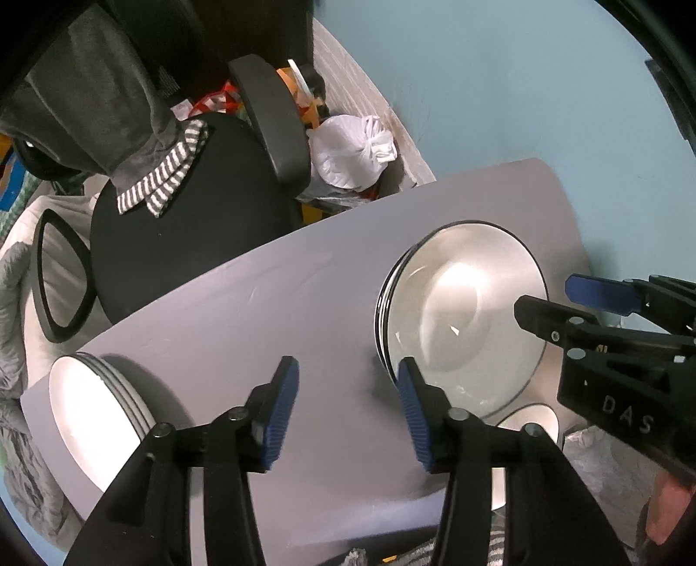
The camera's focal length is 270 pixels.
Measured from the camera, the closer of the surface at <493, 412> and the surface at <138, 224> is the surface at <493, 412>.
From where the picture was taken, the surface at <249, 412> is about 76 mm away.
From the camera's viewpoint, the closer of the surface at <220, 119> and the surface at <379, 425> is the surface at <379, 425>.
